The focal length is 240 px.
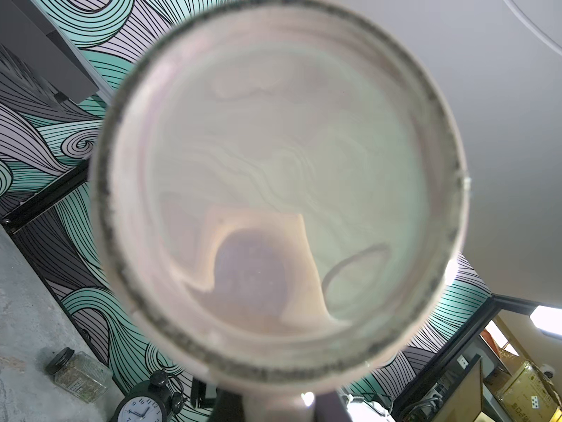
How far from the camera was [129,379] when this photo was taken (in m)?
0.603

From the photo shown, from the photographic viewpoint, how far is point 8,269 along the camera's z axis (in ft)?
1.605

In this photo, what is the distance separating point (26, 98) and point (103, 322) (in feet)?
1.651

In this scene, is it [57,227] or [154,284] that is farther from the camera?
[57,227]

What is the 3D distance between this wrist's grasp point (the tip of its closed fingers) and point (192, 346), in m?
0.058

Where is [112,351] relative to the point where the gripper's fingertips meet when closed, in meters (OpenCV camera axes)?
(-0.442, 0.293, 0.514)

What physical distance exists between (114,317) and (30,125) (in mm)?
455

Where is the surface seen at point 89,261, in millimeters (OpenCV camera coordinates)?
(-519, 127, 630)

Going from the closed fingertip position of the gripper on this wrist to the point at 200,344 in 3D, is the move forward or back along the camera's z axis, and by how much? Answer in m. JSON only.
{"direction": "back", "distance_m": 0.047}

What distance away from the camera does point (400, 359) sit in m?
0.696

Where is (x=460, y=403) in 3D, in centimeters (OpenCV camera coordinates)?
(44.0, 44.0, 57.0)

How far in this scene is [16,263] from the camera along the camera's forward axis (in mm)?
515

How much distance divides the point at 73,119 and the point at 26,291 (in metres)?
0.362

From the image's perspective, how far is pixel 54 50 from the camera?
0.269 metres

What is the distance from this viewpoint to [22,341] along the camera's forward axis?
1.379 ft

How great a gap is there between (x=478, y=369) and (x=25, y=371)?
941mm

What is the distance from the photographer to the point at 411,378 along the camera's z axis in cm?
69.2

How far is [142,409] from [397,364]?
66.6 centimetres

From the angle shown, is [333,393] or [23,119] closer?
[333,393]

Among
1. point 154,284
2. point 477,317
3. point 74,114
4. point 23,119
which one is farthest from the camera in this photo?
point 477,317

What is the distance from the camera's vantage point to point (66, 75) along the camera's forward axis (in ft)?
0.973

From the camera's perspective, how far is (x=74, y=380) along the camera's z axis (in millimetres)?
430

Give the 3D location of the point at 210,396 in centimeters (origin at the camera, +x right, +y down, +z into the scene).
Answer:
(-6.1, 15.1, 20.1)

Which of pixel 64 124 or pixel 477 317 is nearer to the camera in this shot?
pixel 64 124

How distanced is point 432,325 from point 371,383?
9.76 inches

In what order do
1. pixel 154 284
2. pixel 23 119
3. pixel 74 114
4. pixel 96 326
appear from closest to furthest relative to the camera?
pixel 154 284, pixel 23 119, pixel 74 114, pixel 96 326

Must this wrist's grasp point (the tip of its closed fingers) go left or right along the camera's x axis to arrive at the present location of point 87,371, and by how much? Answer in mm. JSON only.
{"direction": "left", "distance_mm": 370}
